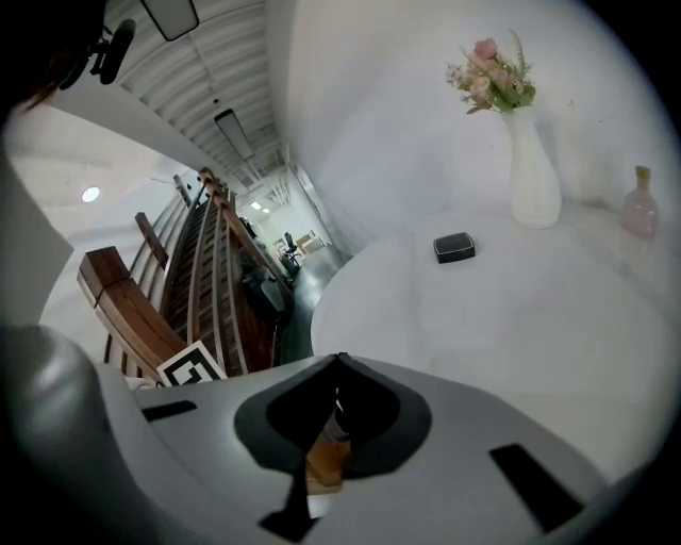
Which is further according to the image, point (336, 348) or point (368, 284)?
point (368, 284)

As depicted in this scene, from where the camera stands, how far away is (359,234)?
1.71 m

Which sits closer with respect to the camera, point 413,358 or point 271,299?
point 413,358

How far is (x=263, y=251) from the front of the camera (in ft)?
8.02

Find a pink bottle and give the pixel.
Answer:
(638, 208)

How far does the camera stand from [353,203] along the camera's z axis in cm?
136.9

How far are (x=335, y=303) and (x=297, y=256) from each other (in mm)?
3947

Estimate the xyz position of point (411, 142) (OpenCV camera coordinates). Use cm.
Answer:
(28.3, -52.1, 49.3)

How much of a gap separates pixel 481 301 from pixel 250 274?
6.554 ft

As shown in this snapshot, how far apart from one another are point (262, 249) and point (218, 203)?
3.114ft

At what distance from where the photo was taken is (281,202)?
3.77 m

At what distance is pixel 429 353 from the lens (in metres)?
0.14

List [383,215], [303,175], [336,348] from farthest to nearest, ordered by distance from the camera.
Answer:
[303,175] → [383,215] → [336,348]

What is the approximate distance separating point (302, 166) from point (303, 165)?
0.10m

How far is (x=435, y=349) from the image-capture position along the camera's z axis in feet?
0.47

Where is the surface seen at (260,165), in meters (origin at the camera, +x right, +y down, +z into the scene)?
(-1.608, -2.241, 2.727)

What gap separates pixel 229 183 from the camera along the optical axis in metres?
2.57

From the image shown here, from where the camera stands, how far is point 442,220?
0.37 metres
